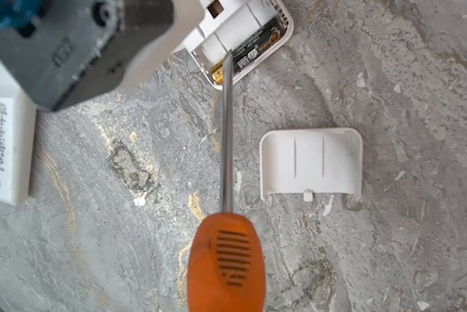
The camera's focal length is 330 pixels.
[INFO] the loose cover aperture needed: 36 mm
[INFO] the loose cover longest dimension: 57 mm
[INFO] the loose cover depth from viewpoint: 189 mm
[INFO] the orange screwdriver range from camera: 87 mm
